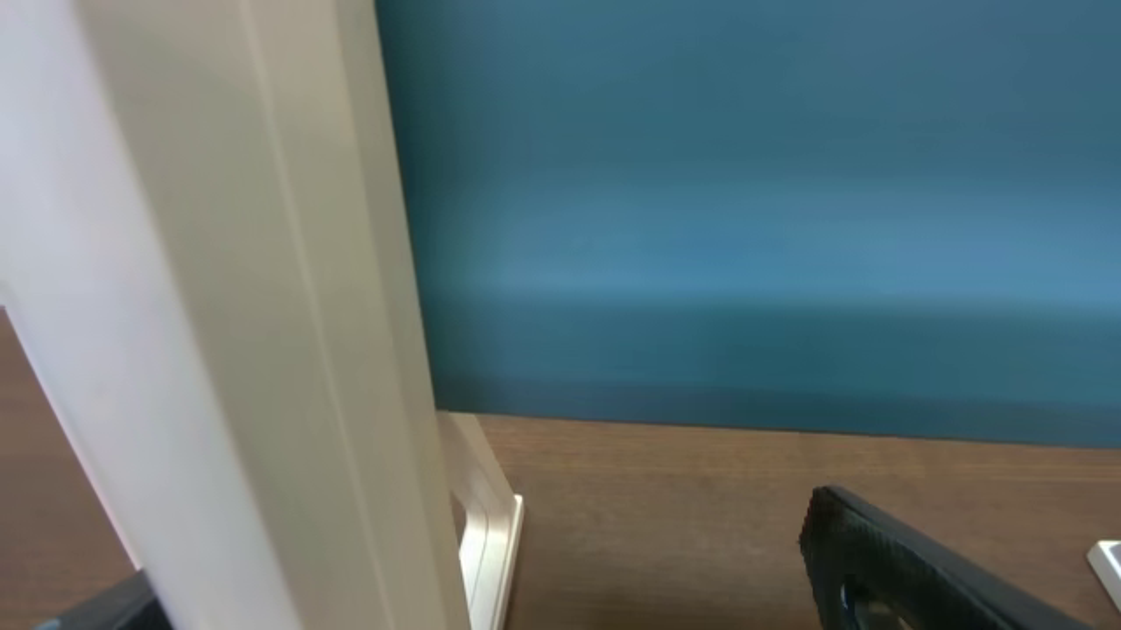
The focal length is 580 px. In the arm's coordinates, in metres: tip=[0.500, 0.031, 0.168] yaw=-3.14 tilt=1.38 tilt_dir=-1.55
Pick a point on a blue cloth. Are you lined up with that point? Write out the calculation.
Blue cloth: pixel (764, 200)
Spot straight below the gripper: (559, 494)
Gap right in the image: about 0.029 m
Gap up in the image: about 0.005 m
Image right, in the arm's axes = (cos(yaw), sin(yaw)) = (cos(-3.14), sin(-3.14)) = (-1.000, -0.002)
Image up, in the arm's axes = (-sin(yaw), cos(yaw)) = (0.002, -1.000)
Move = gap right * image right + gap up * image up = 0.029 * (-1.000, -0.002) + 0.005 * (0.002, -1.000) = (-0.029, -0.005) m
Goal = tip + move = (0.500, 0.031) + (-0.029, -0.005) = (0.471, 0.026) m
Distance to move = sqrt((-0.029)^2 + (-0.005)^2) = 0.029 m
Lined up (within 0.02 m)? 0.029 >= 0.02, so no
